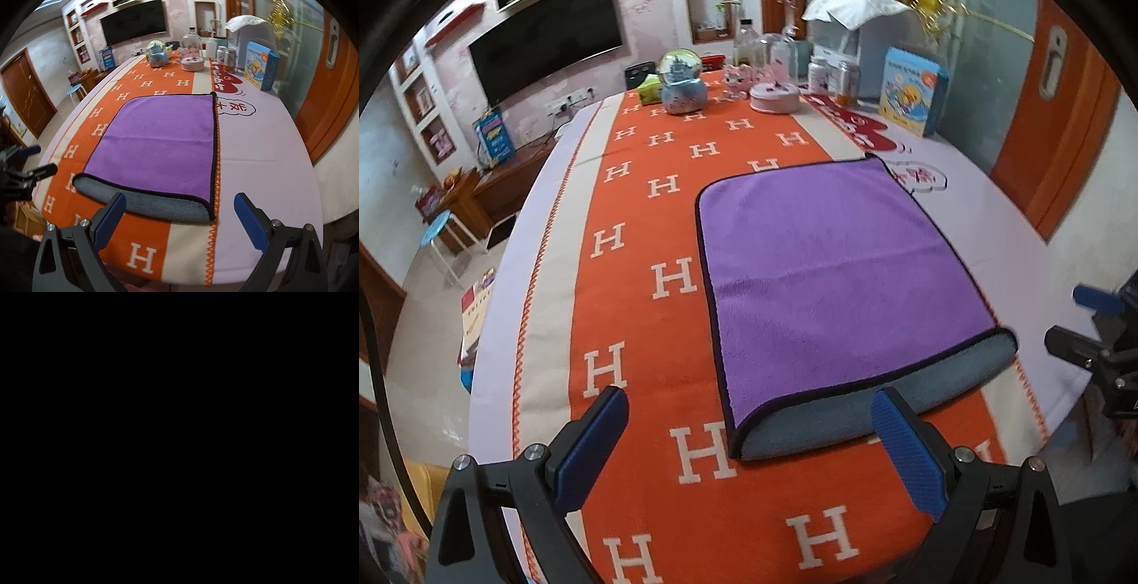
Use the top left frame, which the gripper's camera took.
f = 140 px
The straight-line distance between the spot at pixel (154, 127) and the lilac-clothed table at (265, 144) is 26.7 cm.
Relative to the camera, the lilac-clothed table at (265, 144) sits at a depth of 27.4 cm.
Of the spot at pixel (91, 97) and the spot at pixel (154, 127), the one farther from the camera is the spot at pixel (91, 97).
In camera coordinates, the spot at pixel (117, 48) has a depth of 171.8 cm.
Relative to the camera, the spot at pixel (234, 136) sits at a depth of 29.2 cm.
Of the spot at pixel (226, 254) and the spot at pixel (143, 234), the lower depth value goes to the spot at pixel (226, 254).
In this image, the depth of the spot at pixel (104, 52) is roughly 169.2 cm.
